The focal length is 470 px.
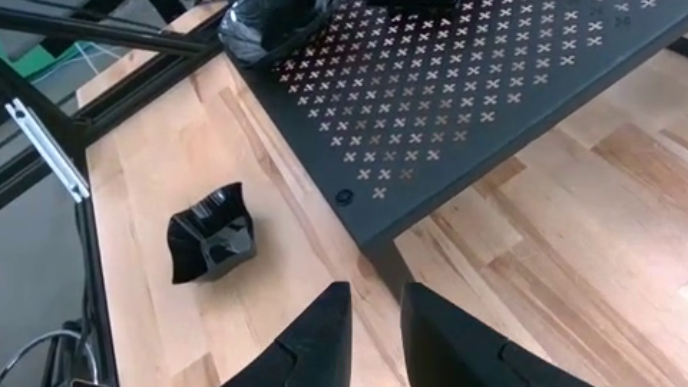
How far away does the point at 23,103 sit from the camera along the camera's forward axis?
1.993 feet

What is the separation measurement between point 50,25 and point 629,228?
650 millimetres

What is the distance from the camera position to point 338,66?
294mm

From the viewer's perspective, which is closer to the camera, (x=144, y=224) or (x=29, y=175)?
(x=144, y=224)

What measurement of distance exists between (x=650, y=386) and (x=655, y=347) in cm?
2.4

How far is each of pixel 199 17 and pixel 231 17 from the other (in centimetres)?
50.5

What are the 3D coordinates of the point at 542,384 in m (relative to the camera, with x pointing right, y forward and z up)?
(0.026, 0.060, -0.025)

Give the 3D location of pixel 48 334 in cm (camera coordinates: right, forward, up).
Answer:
(-99.6, 151.4, -47.5)

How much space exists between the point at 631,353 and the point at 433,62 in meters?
0.212

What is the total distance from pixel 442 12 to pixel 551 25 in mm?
66

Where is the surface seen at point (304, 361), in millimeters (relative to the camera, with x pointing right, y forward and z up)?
(-6, 66, -24)

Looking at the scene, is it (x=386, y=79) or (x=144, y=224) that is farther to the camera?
(x=144, y=224)

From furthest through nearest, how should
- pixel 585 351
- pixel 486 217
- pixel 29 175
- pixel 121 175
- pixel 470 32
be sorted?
1. pixel 29 175
2. pixel 121 175
3. pixel 486 217
4. pixel 585 351
5. pixel 470 32

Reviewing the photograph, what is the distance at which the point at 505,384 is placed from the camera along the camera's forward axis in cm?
6.0

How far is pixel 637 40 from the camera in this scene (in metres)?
0.221

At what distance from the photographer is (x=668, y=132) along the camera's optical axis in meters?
0.355

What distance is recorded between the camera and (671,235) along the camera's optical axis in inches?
12.23

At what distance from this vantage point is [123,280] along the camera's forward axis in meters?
0.490

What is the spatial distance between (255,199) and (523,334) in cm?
28.9

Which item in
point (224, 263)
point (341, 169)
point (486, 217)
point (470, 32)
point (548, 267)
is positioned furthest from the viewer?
point (224, 263)

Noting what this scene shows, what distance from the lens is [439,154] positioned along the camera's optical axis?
22.6 cm

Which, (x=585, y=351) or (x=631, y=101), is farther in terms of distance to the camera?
(x=631, y=101)

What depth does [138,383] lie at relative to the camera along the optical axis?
1.323 ft
